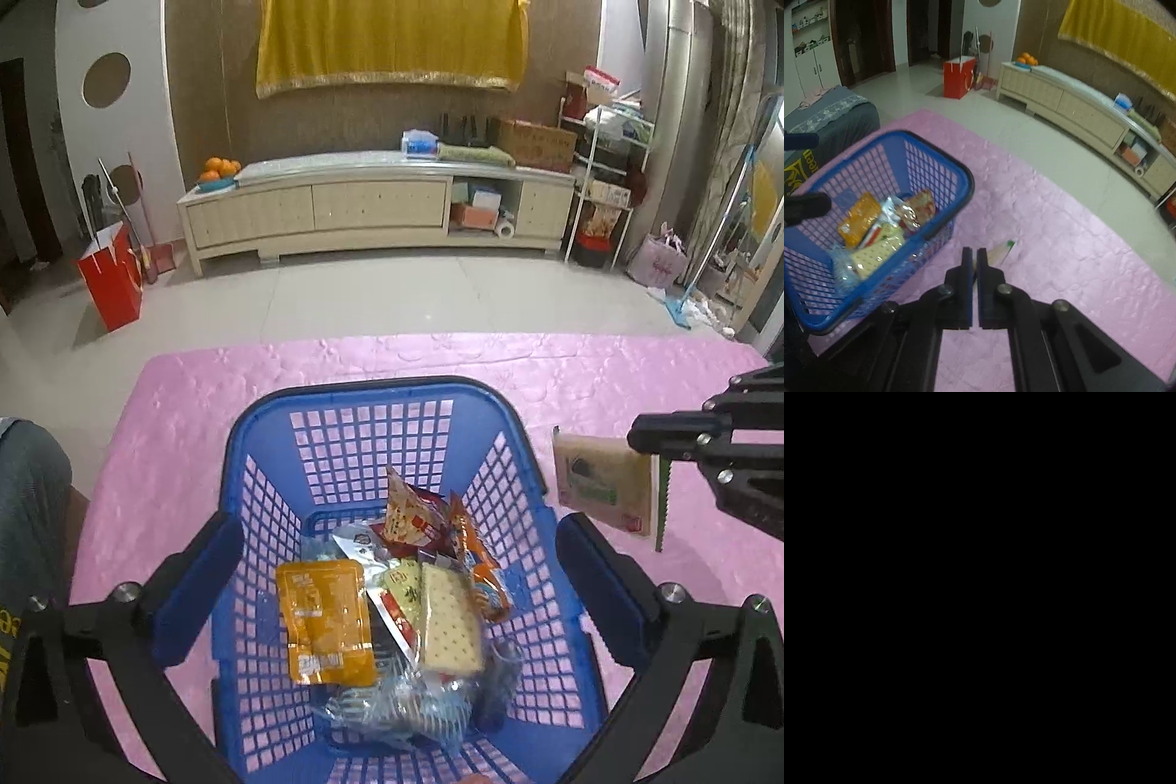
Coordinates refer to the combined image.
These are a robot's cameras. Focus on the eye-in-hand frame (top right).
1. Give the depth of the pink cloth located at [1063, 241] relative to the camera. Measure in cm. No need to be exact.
30 centimeters
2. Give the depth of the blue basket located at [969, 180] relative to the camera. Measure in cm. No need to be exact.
20 centimeters
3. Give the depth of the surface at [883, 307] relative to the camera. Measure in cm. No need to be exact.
6 centimeters
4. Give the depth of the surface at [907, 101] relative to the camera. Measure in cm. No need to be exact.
142 centimeters
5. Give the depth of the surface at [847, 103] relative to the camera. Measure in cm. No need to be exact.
57 centimeters
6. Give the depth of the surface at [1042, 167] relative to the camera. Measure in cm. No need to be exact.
104 centimeters
